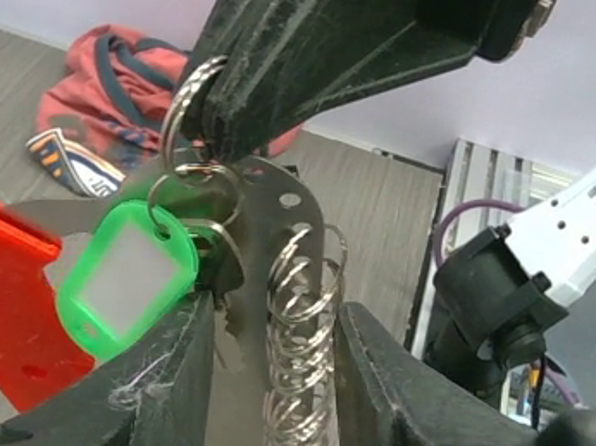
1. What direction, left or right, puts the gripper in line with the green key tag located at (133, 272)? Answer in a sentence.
To reach the green key tag located at (133, 272), the hand has to go left.
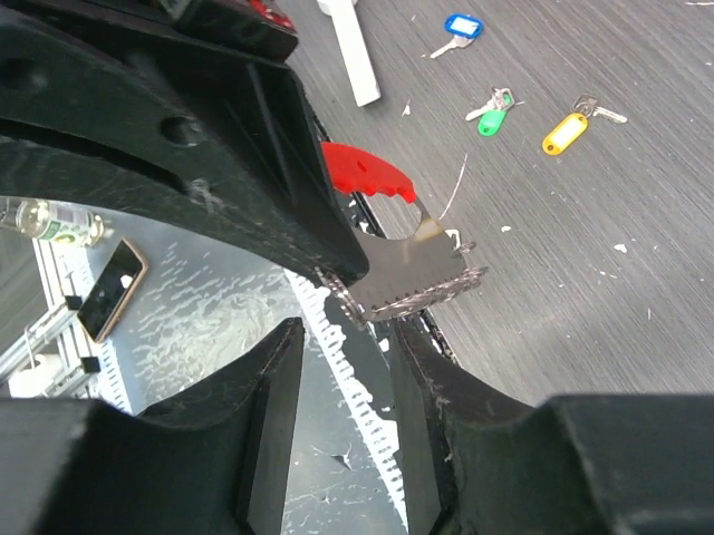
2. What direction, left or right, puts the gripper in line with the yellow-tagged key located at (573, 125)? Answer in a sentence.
To reach the yellow-tagged key located at (573, 125), the hand has to go right.
